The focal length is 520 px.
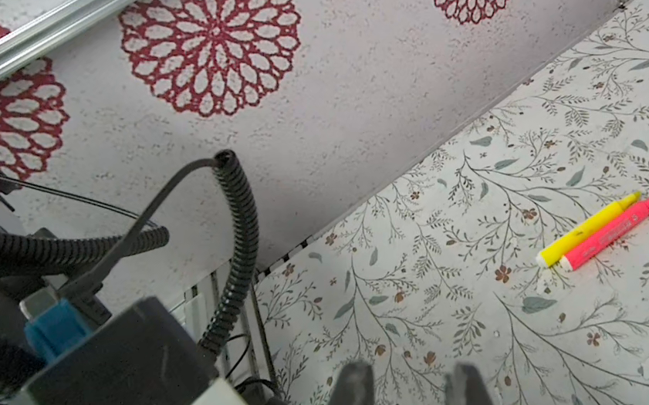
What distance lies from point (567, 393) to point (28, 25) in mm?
611

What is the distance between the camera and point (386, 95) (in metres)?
0.743

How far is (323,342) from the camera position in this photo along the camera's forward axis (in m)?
0.598

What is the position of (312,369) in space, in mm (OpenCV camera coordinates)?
(-6, 155, 581)

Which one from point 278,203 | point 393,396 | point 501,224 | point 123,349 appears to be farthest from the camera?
point 278,203

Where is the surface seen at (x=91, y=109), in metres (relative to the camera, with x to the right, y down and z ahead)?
(-0.265, -0.108, 0.648)

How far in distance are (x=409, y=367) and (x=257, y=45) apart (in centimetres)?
39.7

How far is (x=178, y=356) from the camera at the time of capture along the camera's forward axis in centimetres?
12.6

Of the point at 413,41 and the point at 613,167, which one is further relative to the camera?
the point at 413,41

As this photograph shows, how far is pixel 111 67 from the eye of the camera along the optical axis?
2.069ft

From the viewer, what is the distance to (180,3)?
0.614 m

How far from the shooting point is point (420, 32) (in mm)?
711

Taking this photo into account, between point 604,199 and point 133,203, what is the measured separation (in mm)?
566

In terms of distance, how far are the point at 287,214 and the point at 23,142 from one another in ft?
1.074

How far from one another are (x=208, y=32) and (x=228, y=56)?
0.120 ft

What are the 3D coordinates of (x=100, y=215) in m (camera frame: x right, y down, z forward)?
(-0.269, 0.007, 0.711)

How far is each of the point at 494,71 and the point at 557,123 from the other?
0.190 m

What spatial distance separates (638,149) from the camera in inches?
20.65

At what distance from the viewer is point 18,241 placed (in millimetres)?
265

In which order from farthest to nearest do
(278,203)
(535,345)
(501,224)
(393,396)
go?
(278,203) → (501,224) → (393,396) → (535,345)

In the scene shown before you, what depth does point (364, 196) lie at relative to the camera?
0.812m

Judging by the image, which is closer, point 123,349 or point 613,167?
point 123,349
